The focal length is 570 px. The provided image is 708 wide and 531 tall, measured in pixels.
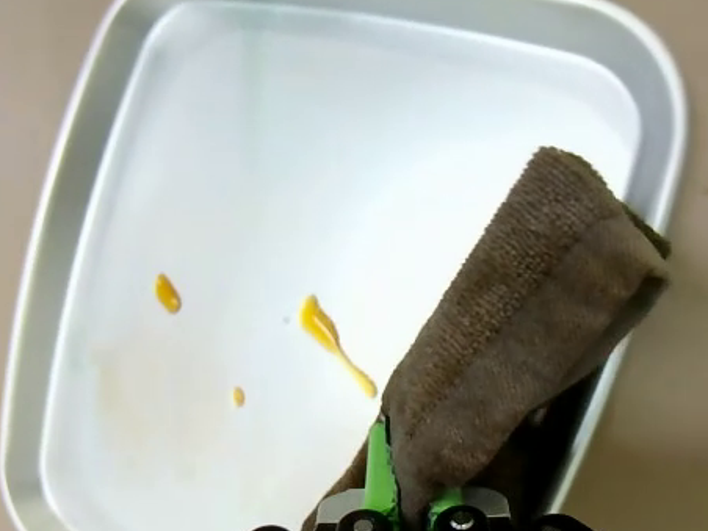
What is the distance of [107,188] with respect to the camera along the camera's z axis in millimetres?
307

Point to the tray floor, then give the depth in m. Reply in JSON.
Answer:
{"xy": [361, 107], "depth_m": 0.245}

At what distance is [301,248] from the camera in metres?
0.25

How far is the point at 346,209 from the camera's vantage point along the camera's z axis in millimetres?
245

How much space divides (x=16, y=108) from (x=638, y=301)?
0.42 m

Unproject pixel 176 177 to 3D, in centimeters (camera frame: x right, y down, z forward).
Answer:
(-9.2, -4.6, 28.6)

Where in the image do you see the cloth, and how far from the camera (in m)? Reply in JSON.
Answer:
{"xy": [516, 326], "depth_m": 0.102}

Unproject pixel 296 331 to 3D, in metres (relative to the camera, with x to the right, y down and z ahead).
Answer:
(-0.025, 0.029, 0.251)

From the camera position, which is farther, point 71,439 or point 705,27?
point 71,439

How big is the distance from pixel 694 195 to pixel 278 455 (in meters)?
0.21

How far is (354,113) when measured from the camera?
246 millimetres

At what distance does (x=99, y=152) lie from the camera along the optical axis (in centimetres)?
30.3

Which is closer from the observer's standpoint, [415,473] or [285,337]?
[415,473]

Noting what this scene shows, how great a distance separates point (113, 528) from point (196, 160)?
0.716ft

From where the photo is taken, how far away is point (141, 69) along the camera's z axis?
30.2cm

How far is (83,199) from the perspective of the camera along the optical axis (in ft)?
1.00

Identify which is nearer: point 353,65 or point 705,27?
point 705,27

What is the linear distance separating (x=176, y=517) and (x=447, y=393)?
0.757 ft

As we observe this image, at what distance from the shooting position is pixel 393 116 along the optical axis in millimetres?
238
